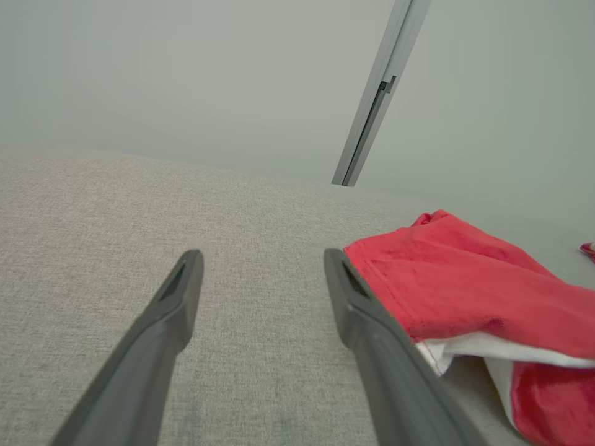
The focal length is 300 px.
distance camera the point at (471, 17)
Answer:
631 millimetres
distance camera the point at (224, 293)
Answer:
210 millimetres
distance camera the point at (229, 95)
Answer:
629 millimetres
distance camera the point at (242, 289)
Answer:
217 millimetres
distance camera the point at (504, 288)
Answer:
198 millimetres
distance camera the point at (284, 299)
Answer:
219 millimetres
